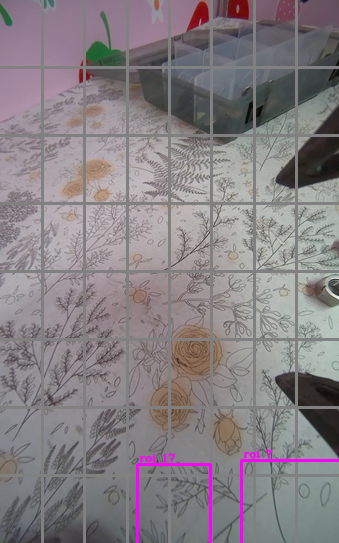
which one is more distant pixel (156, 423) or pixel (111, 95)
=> Pixel (111, 95)
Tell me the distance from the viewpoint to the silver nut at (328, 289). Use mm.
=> Roughly 158mm
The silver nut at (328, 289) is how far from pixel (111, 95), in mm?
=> Roughly 481mm
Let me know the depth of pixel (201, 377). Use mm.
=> Roughly 144mm
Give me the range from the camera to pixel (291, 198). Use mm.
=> Roughly 223mm
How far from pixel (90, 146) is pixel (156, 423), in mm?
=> Roughly 357mm
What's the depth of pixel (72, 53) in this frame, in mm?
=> Roughly 397mm
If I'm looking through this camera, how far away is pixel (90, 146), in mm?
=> Roughly 289mm
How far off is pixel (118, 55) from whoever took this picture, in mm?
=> Roughly 438mm
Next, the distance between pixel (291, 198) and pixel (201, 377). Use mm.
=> Roughly 214mm
